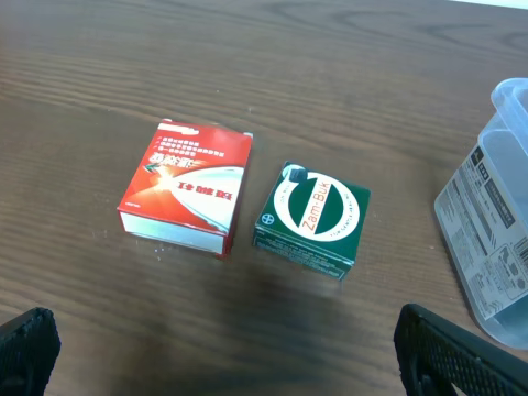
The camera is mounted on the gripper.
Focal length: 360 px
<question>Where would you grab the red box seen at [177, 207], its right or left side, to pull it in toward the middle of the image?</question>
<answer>Right.</answer>
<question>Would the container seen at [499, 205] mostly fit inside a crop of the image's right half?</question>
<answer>Yes.</answer>
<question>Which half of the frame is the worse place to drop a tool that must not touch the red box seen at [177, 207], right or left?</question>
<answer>Left.</answer>
